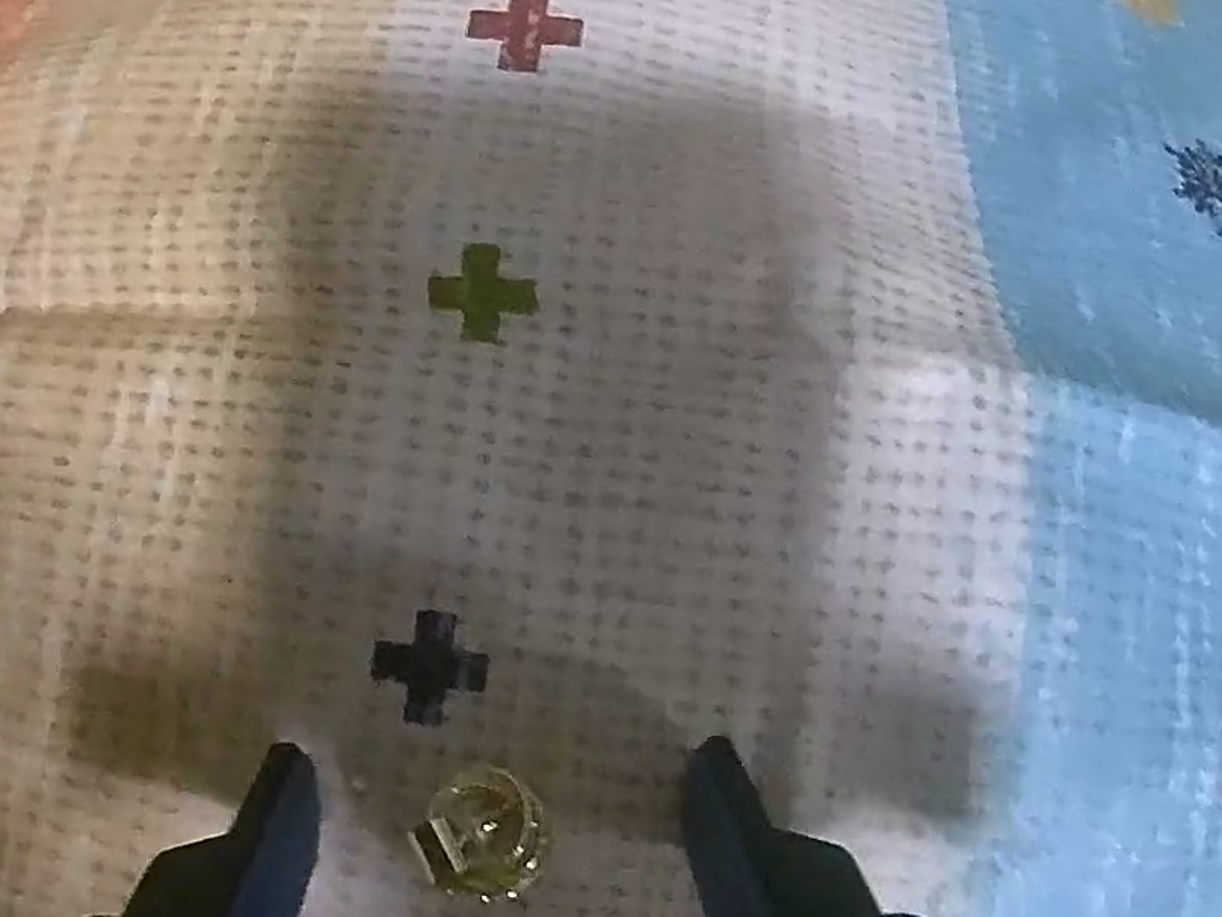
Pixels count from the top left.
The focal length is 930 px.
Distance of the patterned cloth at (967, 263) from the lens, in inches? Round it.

About 5 in.

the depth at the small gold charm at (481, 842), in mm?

The depth is 122 mm.

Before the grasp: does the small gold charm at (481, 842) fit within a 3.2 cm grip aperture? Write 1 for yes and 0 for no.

1

